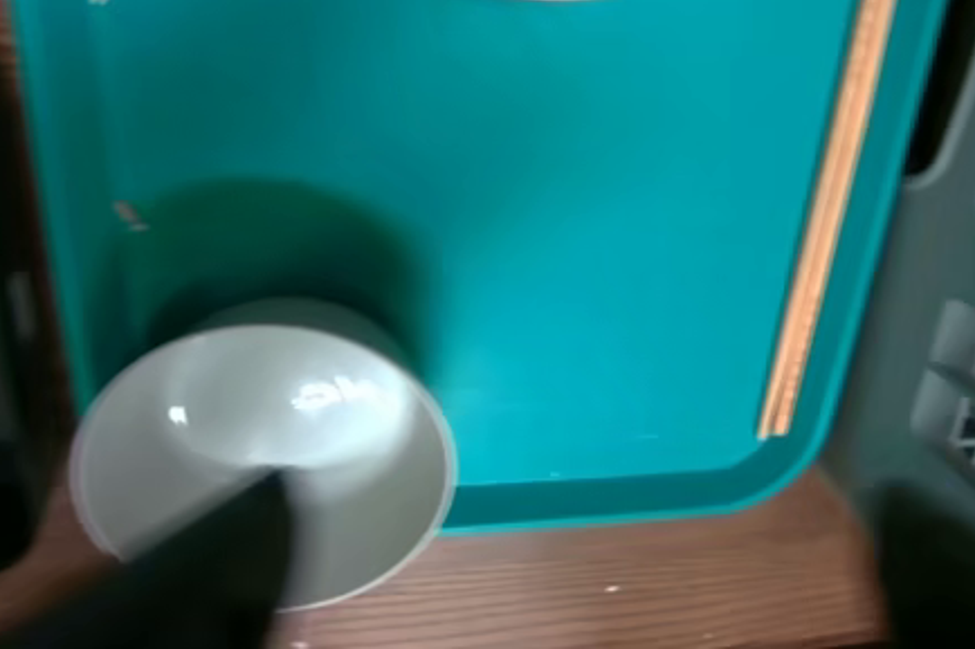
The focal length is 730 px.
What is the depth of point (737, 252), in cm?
30.8
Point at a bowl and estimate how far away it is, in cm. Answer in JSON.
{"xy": [284, 391], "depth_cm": 27.6}
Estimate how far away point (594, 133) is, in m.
0.27
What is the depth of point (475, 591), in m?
0.35
